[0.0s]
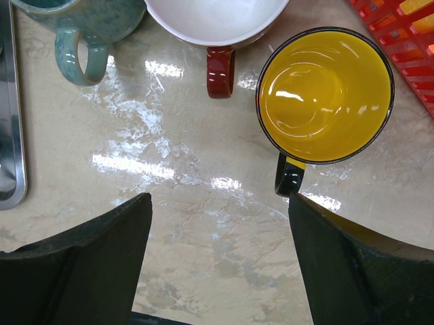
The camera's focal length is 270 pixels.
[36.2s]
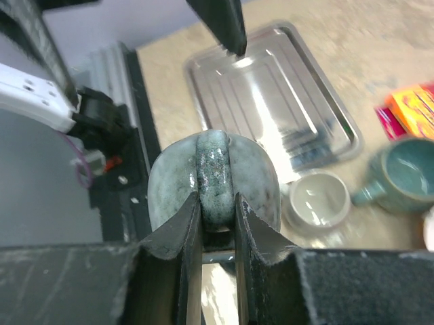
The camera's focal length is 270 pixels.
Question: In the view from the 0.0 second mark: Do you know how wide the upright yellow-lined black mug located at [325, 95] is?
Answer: Just about 8.8 cm.

